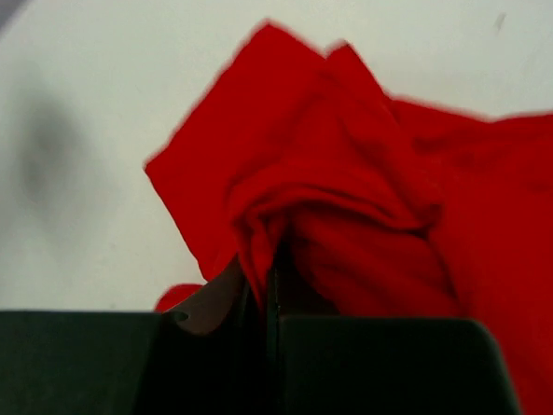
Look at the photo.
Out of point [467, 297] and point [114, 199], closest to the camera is point [467, 297].
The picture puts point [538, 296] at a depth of six inches.
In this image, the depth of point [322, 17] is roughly eleven inches.
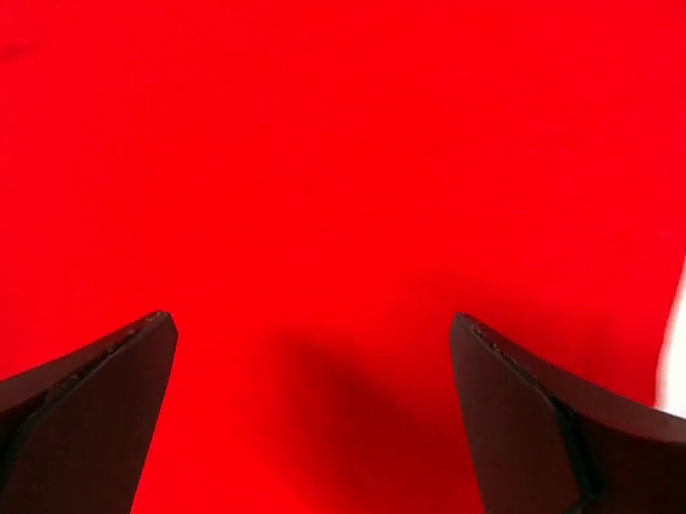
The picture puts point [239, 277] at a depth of ten inches.
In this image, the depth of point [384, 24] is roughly nine inches.
